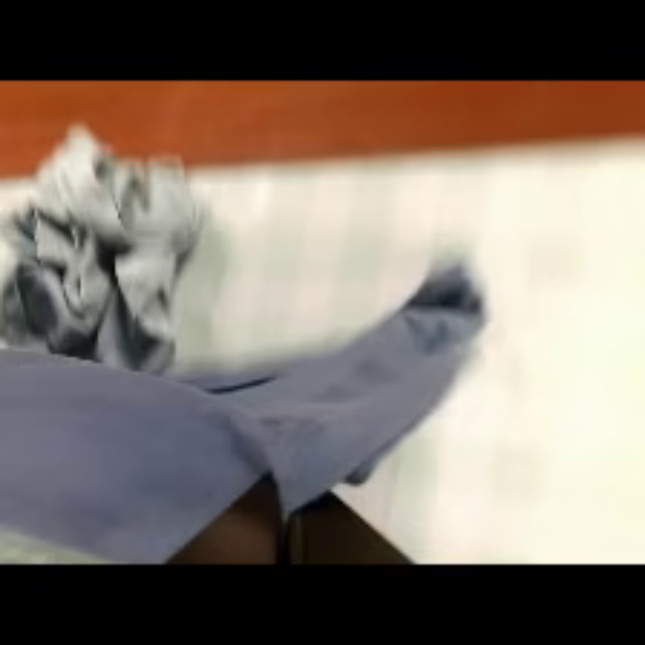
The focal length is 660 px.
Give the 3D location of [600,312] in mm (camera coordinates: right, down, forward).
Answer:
(225, -32, 466)

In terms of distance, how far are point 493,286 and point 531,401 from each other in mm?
91

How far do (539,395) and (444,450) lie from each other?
3.16 inches

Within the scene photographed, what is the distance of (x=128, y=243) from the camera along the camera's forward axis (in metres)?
0.575

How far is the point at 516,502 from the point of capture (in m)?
0.479

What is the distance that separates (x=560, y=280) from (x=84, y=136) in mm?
420

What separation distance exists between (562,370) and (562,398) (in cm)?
2.1

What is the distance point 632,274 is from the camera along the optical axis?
1.502ft

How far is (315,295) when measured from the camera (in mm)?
566

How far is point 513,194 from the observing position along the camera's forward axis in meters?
0.496

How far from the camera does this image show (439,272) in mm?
522

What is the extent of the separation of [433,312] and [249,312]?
16.7cm

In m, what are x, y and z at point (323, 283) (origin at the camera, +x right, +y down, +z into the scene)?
(0.037, -0.064, 0.563)

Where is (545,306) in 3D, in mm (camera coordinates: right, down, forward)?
(194, -38, 482)

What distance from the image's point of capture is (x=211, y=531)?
14.6 cm

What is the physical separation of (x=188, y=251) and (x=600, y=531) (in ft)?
1.354

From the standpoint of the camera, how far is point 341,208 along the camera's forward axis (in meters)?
0.561

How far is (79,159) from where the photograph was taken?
1.884 ft
